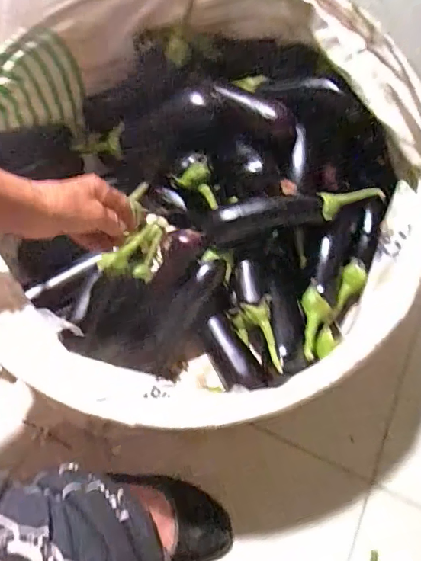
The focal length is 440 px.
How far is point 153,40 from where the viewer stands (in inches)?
25.77

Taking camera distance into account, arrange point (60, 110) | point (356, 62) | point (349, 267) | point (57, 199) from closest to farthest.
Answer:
point (57, 199)
point (356, 62)
point (349, 267)
point (60, 110)

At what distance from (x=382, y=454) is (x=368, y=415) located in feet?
0.17

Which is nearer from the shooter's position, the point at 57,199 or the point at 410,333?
the point at 57,199

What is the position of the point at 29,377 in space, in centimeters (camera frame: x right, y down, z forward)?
(-17.2, 9.2, 41.4)

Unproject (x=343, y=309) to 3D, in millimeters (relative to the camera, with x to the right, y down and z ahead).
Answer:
(180, 40, 589)

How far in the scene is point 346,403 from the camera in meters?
0.60

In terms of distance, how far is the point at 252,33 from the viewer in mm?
643

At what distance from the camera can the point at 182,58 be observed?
0.64 metres

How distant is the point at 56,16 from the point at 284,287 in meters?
0.48

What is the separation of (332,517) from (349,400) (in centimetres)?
15.0

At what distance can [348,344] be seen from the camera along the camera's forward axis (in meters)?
0.44

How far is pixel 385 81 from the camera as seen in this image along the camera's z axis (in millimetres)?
525

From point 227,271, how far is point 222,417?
24.6 centimetres

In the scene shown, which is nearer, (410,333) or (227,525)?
(227,525)

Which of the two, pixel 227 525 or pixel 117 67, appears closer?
pixel 227 525

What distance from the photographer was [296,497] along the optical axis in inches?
22.45

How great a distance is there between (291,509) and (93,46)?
0.69 meters

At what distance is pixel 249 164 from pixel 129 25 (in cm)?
26.2

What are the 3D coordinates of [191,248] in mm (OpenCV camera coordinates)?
(-26, -45, 604)

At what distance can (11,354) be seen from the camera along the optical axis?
423 mm

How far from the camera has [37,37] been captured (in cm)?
55.3

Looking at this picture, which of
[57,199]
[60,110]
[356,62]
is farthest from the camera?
[60,110]
